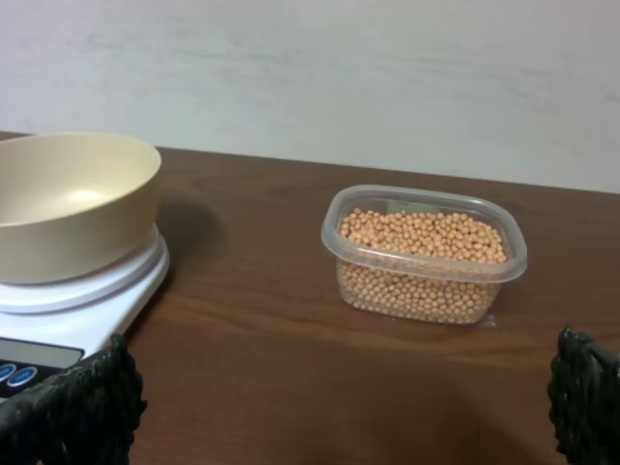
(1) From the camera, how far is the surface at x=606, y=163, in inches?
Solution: about 22.1 in
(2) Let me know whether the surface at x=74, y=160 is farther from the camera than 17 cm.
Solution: yes
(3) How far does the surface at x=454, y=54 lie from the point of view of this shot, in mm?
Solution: about 520 mm
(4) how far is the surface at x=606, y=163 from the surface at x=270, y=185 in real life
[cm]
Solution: about 47.1 cm
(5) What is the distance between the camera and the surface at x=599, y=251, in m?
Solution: about 0.433 m
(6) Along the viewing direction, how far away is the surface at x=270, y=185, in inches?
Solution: about 22.0 in
